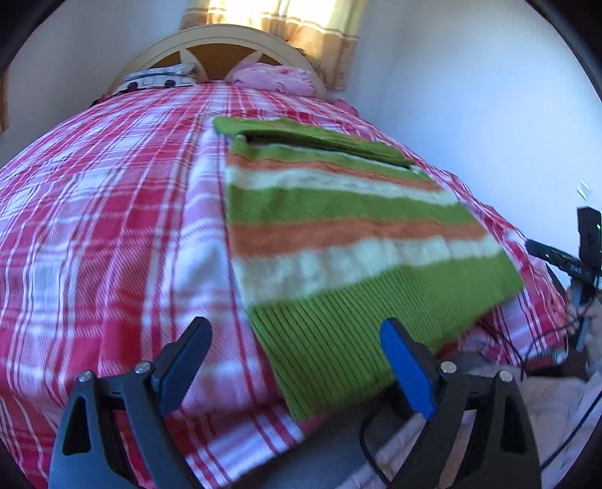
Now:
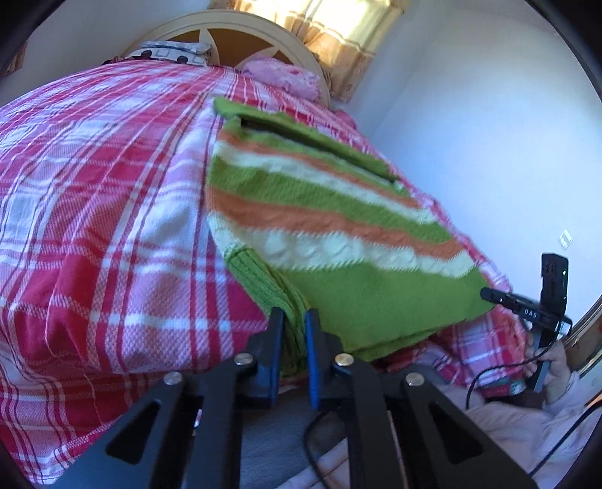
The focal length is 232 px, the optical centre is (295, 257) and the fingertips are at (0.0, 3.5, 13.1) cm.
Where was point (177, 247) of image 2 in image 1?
[213, 290]
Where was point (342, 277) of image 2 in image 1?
[381, 285]
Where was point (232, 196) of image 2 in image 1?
[256, 226]
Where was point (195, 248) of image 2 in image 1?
[231, 287]
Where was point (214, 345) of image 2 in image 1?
[269, 380]
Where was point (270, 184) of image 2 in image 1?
[291, 202]
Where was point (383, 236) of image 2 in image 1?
[411, 230]
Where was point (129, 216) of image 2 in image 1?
[157, 266]
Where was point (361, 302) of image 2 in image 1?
[404, 308]
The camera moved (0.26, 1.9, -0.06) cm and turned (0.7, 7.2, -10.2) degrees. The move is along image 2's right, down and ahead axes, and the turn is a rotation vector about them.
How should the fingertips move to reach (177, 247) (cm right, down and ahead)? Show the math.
Match in image 1: (213, 290)
Lens distortion: small
Corrected for the turn = (213, 290) rotated by (-0.7, -7.2, 10.2) degrees = (173, 276)
Shift in y = 276 − 247 = 29 px
Pixels from centre = 276 − 257 = 19 px
Depth = (focal length × move down − pixels from centre × move ahead) / shift = (232 × 1.9 − 19 × (-0.06)) / 29 = (440.8 − (-1.14)) / 29 = 441.94 / 29 = 15.2 cm
Right of the camera ≈ -8.5 cm
Down from the camera ≈ -0.7 cm
Offset = (right, down, depth) − fingertips = (-8.5, -0.7, 15.2) − (0.0, 3.5, 13.1) = (-8.5, -4.2, 2.1) cm
If I closed now, would that point be between the fingertips? no
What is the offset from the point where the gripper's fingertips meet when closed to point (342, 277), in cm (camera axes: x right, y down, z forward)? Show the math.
Match in image 1: (381, 285)
Lens distortion: too large to triangulate
Depth ≈ 17.4 cm
Right of the camera = (x − centre x) × depth / focal length = (342 − 295) × 17.4 / 232 = 3.5 cm
Down from the camera = (y − centre y) × depth / focal length = (277 − 257) × 17.4 / 232 = 1.5 cm
Offset = (right, down, depth) − fingertips = (3.5, 1.5, 17.4) − (0.0, 3.5, 13.1) = (3.5, -2.0, 4.3) cm
If I closed now, would that point be between the fingertips? no
